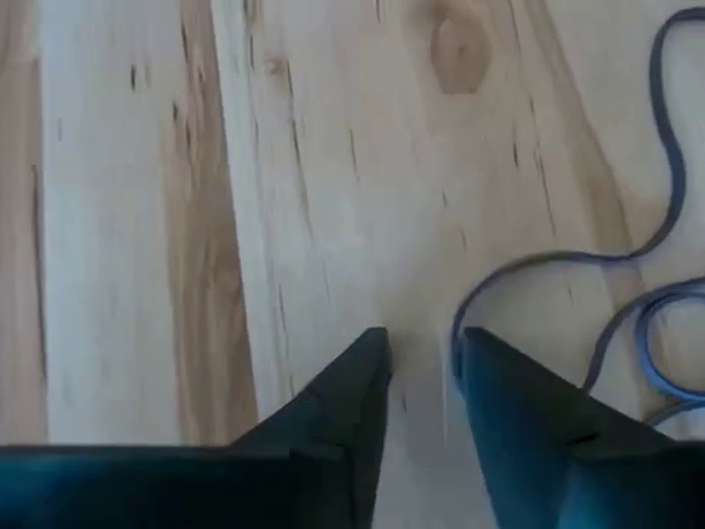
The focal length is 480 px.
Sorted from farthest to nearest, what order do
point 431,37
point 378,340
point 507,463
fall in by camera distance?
point 431,37 → point 378,340 → point 507,463

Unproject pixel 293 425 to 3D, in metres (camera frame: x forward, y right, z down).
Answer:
(0.062, -0.008, 0.021)

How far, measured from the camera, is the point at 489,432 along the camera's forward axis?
8.4cm

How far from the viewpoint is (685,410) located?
0.322 feet

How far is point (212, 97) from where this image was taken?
4.49 inches

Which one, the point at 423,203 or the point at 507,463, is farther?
the point at 423,203

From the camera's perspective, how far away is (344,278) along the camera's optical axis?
10.5 cm

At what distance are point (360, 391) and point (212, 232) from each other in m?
0.053

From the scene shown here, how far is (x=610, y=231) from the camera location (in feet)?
0.352

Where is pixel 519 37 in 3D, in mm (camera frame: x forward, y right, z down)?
(118, 43, -58)

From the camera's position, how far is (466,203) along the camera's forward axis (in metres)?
0.109

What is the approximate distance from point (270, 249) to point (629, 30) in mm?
107

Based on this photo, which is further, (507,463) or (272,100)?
(272,100)

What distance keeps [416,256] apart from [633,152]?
0.061m

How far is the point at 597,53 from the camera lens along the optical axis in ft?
0.384

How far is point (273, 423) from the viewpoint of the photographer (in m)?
0.063

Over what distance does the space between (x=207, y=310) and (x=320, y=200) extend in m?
0.034
